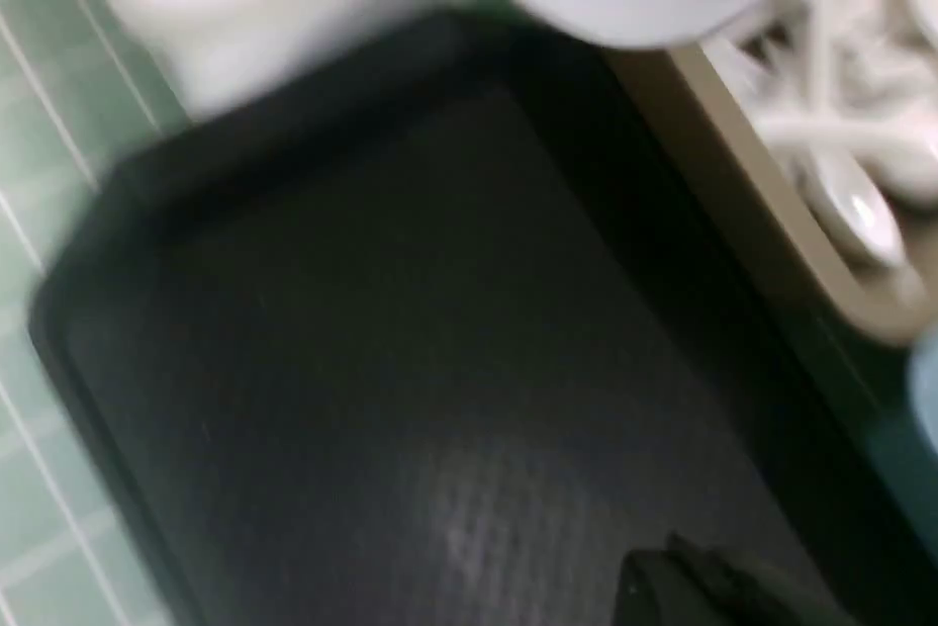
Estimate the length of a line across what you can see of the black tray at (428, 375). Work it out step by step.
Actual span ≈ 30.3 cm
Edges: (173, 611), (762, 308)
Span in pixels = √((762 - 173)² + (611 - 308)²) = 662 px
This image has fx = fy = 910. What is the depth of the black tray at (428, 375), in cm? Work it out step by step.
Depth = focal length × actual span / span in pixels = 910 × 30.3 / 662 = 41.7 cm
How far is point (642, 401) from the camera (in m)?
0.43
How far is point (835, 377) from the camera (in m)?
0.43
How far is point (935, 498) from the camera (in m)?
0.38
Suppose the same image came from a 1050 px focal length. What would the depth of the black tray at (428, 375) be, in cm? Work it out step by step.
Depth = focal length × actual span / span in pixels = 1050 × 30.3 / 662 = 48.1 cm
